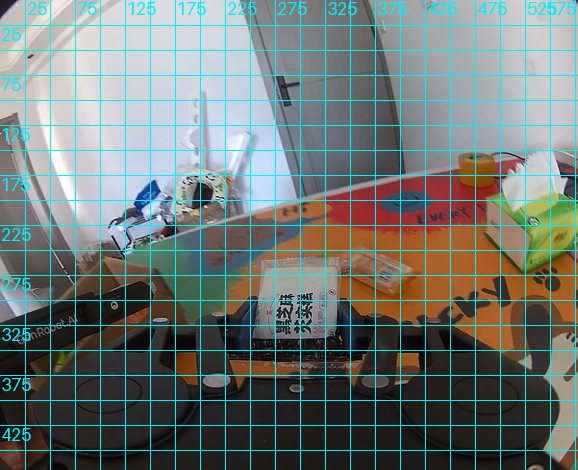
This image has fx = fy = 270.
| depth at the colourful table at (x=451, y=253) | 1 foot |
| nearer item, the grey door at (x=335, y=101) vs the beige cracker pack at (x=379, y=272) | the beige cracker pack |
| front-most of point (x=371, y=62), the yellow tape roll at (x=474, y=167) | the yellow tape roll at (x=474, y=167) |
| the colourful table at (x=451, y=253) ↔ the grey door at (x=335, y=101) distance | 6 feet |
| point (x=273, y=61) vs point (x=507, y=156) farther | point (x=273, y=61) |
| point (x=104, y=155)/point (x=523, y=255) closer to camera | point (x=523, y=255) |
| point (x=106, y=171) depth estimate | 6 feet |
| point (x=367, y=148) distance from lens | 6 feet |
